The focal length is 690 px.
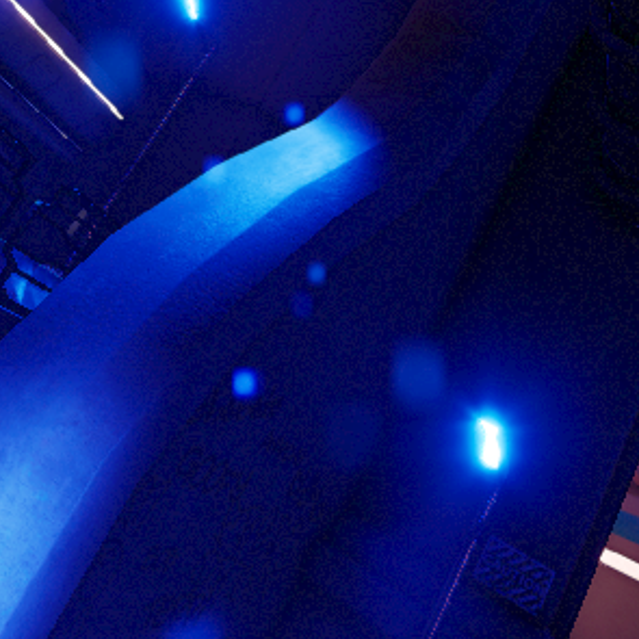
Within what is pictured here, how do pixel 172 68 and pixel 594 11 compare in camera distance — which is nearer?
pixel 594 11

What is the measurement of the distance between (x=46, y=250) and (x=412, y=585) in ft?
26.9

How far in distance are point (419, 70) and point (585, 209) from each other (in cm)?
454

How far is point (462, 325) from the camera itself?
36.9ft

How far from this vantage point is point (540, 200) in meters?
11.5

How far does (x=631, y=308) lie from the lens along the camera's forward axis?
10558 millimetres

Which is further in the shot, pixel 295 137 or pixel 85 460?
pixel 295 137

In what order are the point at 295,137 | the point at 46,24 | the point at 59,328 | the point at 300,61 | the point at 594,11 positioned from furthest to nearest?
the point at 300,61, the point at 46,24, the point at 594,11, the point at 295,137, the point at 59,328

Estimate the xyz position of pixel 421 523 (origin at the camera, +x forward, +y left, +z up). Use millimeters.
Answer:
(10475, -1409, -2818)

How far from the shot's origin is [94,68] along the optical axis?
11879 millimetres

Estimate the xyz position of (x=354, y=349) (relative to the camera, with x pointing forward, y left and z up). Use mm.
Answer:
(8757, -405, -325)

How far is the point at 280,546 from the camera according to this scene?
9.18m

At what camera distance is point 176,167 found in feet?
39.4

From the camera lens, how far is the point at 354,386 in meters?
9.23

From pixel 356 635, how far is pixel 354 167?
641 cm

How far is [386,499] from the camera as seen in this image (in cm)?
1073

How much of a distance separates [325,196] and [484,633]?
6.25 m

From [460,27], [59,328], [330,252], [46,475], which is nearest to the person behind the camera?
[46,475]

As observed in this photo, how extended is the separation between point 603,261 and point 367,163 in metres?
5.58

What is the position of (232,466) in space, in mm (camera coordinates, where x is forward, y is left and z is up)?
(7212, 898, -1441)

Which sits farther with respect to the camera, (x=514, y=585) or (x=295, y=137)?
(x=514, y=585)

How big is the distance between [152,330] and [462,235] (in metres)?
6.68

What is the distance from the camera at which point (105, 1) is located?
42.1ft
